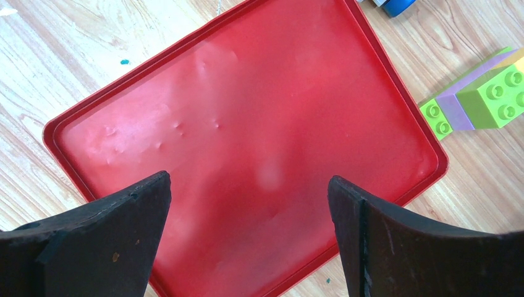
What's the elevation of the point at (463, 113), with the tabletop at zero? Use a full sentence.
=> Measured up from the tabletop, the point at (463, 113) is at 2.7 cm.
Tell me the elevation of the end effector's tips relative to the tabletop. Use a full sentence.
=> The tool tip's height over the tabletop is 5.8 cm.
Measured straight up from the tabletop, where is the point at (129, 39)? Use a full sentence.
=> Measured up from the tabletop, the point at (129, 39) is at 0.0 cm.
